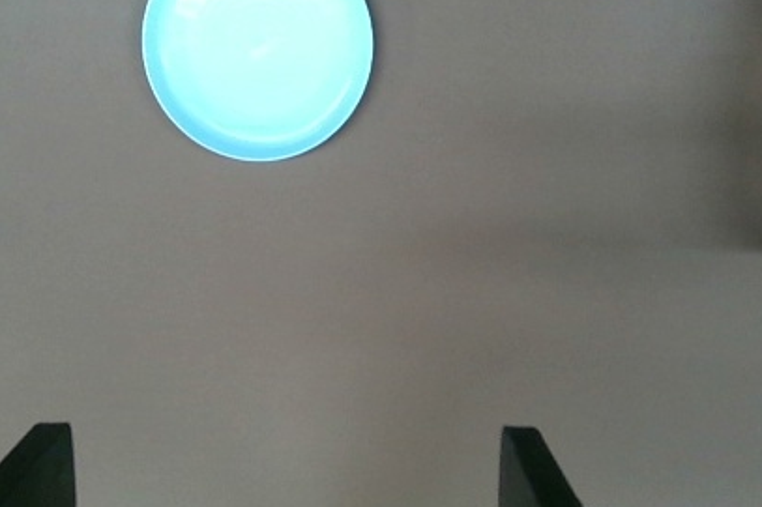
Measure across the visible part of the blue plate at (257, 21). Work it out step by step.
Actual span ~ 18.3 cm
Edge pixels: (143, 42), (371, 42)
Apparent span = 371 - 143 = 228 px
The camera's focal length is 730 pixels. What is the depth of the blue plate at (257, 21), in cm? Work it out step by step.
Distance from the camera = focal length * actual span / apparent span = 730 * 18.3 / 228 = 58.6 cm
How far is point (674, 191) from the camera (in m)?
0.59
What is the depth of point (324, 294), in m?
0.64
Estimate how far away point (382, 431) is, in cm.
66.2
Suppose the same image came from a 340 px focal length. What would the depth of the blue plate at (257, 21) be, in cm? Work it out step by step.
Distance from the camera = focal length * actual span / apparent span = 340 * 18.3 / 228 = 27.3 cm
